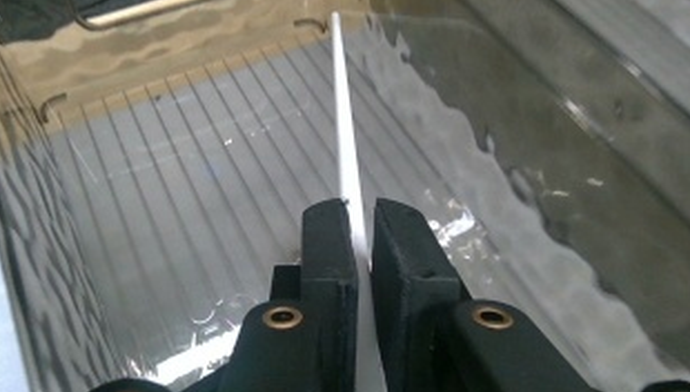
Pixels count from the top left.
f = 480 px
**Question:** What's the depth of the spot at pixel (550, 67) in this frame?
**Answer:** 18.0 cm

**Question:** I want the one farther from the camera, the spot at pixel (83, 310) or the spot at pixel (648, 54).
**Answer:** the spot at pixel (648, 54)

**Question:** Of the spot at pixel (517, 112) and the spot at pixel (241, 45), which one is farther from the camera?
**Answer:** the spot at pixel (241, 45)

